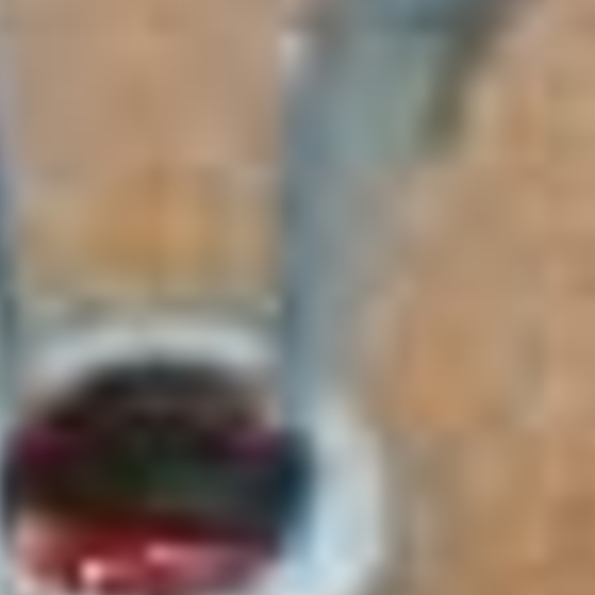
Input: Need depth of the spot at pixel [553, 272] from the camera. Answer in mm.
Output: approximately 328 mm
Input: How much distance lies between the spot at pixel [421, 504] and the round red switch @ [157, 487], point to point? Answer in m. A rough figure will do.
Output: approximately 0.07 m
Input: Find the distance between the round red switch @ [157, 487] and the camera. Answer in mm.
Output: approximately 227 mm
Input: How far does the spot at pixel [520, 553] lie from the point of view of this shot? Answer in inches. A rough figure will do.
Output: approximately 11 in
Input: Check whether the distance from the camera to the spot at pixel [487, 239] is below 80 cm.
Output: yes
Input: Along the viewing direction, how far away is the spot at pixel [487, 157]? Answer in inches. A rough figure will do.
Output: approximately 14 in
